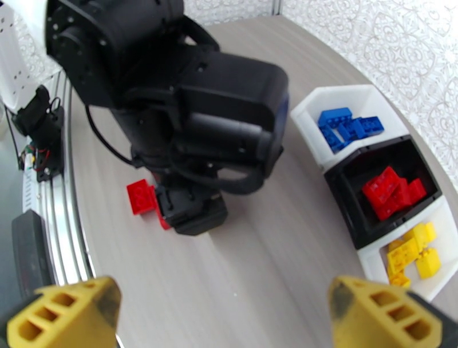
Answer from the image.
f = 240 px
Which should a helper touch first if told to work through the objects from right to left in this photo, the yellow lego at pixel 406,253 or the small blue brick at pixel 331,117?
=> The yellow lego.
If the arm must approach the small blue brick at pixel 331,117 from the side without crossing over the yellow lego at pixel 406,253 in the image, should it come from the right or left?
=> Left.
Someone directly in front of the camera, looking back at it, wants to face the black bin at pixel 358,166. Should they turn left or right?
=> Left.
